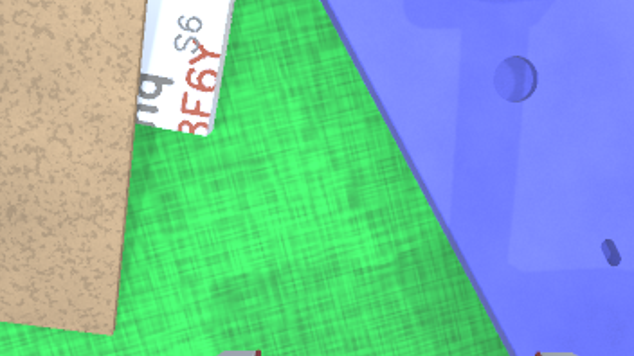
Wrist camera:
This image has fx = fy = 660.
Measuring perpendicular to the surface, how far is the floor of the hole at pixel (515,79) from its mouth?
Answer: 0.4 cm
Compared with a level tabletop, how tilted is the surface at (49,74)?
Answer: 18°
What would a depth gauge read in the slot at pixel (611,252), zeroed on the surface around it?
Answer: 0.7 cm
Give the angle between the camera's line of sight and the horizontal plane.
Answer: 81°
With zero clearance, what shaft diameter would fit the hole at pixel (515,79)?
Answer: 1.6 cm
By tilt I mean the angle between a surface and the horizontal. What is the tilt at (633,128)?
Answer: 0°
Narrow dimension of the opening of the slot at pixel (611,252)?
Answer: 0.5 cm
